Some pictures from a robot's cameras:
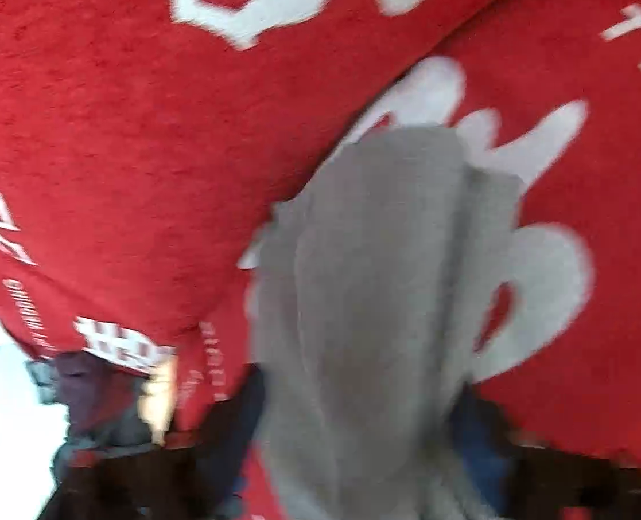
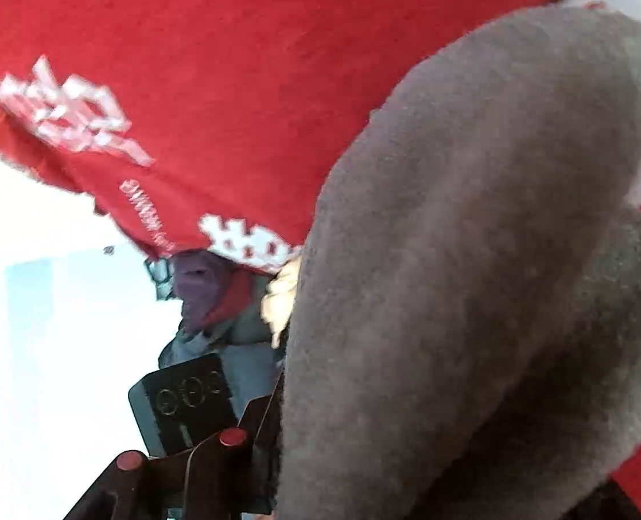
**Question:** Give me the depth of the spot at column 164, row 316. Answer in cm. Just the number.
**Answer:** 295.1

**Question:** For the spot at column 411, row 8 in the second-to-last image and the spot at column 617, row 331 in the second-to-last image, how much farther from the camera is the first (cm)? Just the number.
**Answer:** 4.8

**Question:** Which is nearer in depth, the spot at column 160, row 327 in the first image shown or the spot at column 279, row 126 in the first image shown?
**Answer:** spot at column 279, row 126 in the first image shown

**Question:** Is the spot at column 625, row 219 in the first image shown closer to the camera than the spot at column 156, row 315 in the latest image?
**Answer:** yep

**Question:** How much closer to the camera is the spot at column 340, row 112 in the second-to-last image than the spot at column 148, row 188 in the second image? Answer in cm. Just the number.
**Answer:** 39.7

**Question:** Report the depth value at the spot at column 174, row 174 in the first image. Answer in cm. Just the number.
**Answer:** 26.0

